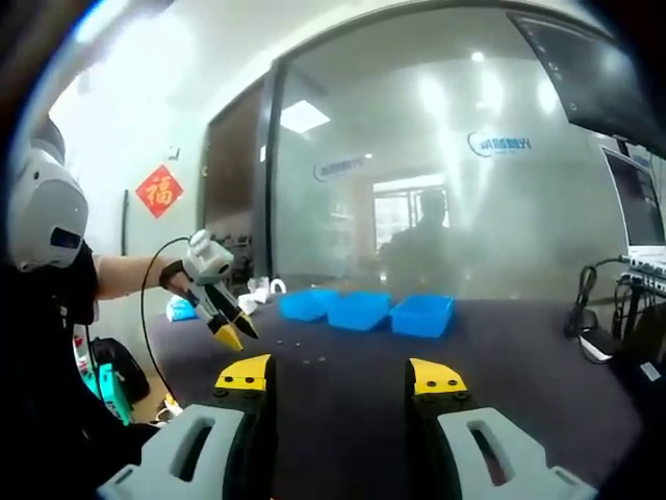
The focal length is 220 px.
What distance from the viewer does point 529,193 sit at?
1.664 ft

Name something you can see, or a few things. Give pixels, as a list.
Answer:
- bins (366, 309)

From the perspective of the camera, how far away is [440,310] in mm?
504

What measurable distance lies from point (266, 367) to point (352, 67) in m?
1.188

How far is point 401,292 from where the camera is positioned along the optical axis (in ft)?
2.503

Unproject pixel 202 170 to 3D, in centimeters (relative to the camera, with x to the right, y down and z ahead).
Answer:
(-123.4, -74.5, 152.0)

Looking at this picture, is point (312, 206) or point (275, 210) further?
point (275, 210)

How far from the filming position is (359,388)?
0.253 metres

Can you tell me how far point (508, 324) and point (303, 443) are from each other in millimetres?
469

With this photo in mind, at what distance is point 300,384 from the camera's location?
0.264m

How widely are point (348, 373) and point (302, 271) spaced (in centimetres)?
73.0

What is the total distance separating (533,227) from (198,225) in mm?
2101

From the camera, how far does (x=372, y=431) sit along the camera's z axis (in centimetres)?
16.8

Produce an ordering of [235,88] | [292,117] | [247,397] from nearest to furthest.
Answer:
[247,397] < [292,117] < [235,88]

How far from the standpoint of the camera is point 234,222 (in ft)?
4.458

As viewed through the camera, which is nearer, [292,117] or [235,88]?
[292,117]

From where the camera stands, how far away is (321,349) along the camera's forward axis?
0.383 meters

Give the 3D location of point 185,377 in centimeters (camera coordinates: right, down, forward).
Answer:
(-24.5, 18.8, 23.5)
